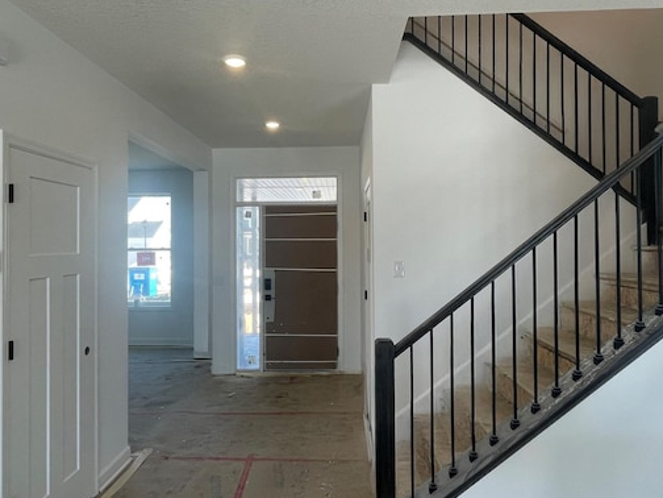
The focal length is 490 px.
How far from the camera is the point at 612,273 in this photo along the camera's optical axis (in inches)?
131

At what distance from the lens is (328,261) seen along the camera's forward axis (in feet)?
19.0

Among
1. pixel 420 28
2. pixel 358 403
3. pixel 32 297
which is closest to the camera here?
pixel 32 297

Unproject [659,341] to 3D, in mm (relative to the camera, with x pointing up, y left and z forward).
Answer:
(-406, -1441, 2186)

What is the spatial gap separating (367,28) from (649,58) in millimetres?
2745

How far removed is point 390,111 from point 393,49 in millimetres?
640

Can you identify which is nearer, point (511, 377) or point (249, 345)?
point (511, 377)

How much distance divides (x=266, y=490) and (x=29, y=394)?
4.92 feet

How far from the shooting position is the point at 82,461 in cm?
282

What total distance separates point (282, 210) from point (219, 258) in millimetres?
938

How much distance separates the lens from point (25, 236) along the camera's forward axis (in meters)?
2.30

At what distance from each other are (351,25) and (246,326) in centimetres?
407

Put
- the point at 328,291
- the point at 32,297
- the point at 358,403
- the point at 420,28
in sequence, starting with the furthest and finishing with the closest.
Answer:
the point at 328,291, the point at 358,403, the point at 420,28, the point at 32,297

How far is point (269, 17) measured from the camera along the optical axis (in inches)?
91.6

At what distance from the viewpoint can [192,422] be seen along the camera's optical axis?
4204mm

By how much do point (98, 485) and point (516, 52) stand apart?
4207 millimetres

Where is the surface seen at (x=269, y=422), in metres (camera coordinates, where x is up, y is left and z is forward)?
(-1.48, 0.54, 4.19)

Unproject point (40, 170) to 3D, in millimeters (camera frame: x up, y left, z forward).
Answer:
(394, 1464, 2402)

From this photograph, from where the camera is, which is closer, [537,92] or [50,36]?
[50,36]

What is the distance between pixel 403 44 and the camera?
331 centimetres

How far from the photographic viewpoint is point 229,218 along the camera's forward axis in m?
5.73

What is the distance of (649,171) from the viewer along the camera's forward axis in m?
3.19

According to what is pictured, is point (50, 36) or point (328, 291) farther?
point (328, 291)
